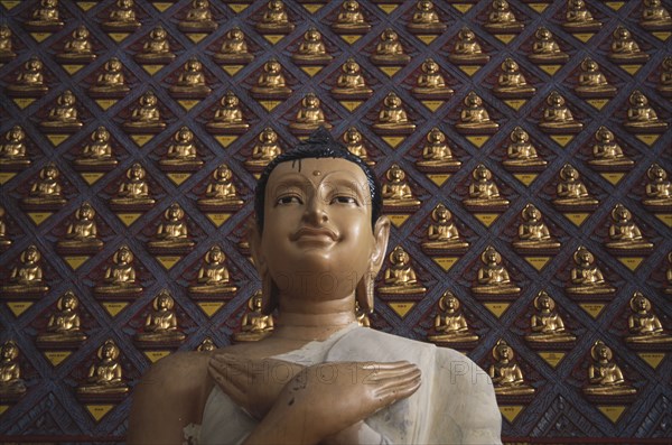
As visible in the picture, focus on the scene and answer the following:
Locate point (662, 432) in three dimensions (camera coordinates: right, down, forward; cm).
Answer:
(165, 106, 427)

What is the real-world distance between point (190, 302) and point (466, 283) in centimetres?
156

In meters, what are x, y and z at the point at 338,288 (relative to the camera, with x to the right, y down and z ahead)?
(0.01, 0.23, 2.99)

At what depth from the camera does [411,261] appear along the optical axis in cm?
493

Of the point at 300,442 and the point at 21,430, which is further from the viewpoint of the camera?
the point at 21,430

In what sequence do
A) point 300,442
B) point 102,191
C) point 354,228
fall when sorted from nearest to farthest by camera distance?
point 300,442
point 354,228
point 102,191

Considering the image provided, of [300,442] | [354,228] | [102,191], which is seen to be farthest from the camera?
[102,191]

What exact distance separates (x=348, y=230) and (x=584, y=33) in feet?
11.9

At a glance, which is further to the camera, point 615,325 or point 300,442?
point 615,325

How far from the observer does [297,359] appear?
9.03ft

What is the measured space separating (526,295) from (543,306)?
0.12 metres

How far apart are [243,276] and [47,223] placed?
125 cm

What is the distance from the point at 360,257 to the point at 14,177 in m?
3.07

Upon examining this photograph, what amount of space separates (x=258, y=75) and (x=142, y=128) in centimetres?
86

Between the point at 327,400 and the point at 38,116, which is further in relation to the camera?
the point at 38,116

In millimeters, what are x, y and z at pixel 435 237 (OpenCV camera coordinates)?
(582, 86, 4977)

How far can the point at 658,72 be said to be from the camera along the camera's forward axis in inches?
222

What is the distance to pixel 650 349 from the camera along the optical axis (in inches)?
179

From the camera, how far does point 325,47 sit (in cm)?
586

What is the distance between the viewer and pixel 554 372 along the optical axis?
448 centimetres

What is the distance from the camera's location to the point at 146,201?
5113 mm

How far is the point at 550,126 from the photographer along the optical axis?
5.41 metres

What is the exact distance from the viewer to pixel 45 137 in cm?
541
